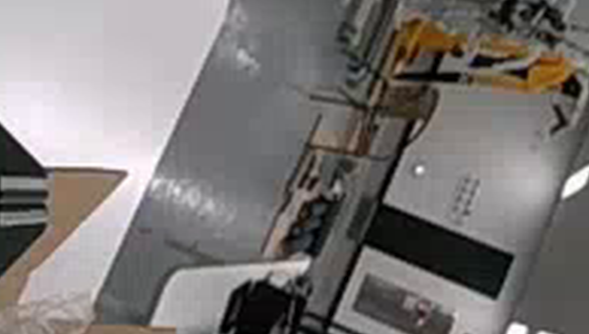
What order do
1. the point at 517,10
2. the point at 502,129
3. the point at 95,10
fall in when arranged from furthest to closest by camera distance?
the point at 502,129, the point at 517,10, the point at 95,10

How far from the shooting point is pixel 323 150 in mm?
4939

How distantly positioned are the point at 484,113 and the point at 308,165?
4715 mm

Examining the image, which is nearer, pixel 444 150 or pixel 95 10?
pixel 95 10

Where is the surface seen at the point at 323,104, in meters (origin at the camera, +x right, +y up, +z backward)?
(0.209, 0.438, -4.696)

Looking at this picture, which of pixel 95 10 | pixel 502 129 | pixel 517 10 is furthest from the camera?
pixel 502 129

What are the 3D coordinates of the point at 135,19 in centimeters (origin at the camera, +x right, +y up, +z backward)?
(-11.0, 10.2, -46.4)

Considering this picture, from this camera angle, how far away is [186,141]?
9.993 feet

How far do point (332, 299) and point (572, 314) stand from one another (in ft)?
10.800

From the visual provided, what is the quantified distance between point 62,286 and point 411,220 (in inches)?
332.65

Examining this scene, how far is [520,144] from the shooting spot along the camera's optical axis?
8.605 metres

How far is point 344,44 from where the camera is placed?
4.614m

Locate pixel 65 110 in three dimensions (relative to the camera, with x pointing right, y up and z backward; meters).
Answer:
(-0.148, 0.036, -0.430)

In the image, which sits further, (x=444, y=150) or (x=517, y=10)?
(x=444, y=150)

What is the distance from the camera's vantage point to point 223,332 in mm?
1432

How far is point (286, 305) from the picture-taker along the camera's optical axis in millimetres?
1540

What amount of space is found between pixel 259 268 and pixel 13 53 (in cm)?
121.0

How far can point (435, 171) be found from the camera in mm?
8753

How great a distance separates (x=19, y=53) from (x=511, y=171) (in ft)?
28.703

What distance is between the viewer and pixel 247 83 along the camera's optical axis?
11.303 feet

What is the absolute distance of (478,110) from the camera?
28.734 ft

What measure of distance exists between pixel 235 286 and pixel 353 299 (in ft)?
24.825
